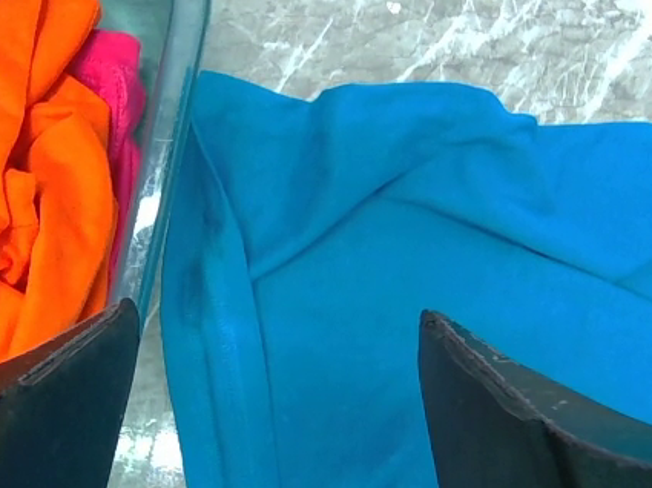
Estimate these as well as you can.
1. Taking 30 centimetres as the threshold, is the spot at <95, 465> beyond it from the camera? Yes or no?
No.
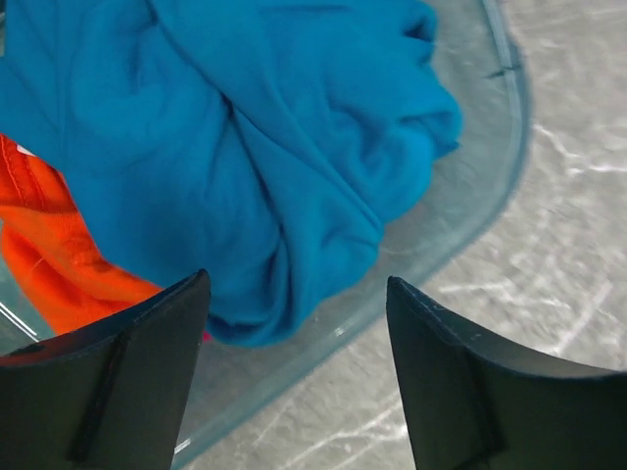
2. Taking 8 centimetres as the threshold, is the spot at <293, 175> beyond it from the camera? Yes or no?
Yes.
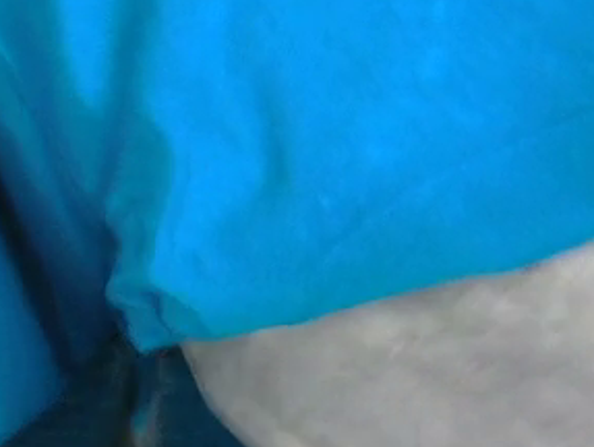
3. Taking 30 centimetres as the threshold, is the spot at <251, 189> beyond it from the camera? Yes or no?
No.
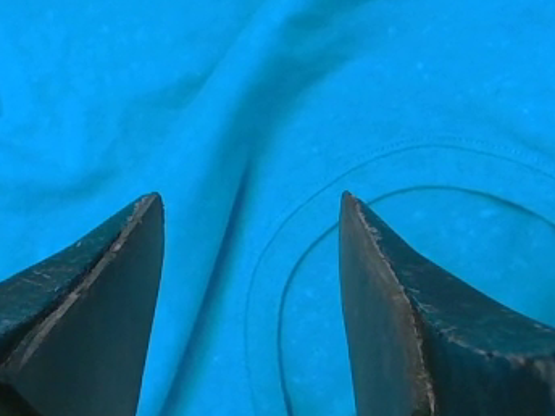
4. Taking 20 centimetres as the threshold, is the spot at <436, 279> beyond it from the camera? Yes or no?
No.
